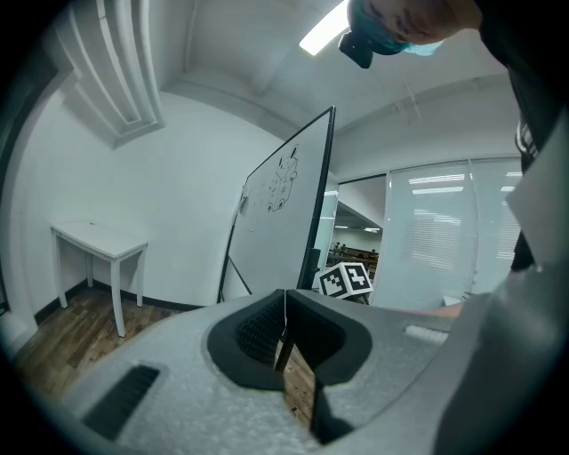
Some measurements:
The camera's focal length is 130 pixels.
which nearer the surface at [295, 126] vs the surface at [237, 127] ... the surface at [237, 127]
which nearer the surface at [221, 227] vs the surface at [364, 176] ... the surface at [221, 227]
which nearer the surface at [207, 182] vs the surface at [272, 118] ... the surface at [207, 182]
the surface at [298, 144] camera range ... 0.6m
est. distance the surface at [221, 227] to the surface at [207, 182] ... 0.6m
point-to-point distance the surface at [295, 126]–the surface at [364, 176] ... 1.5m
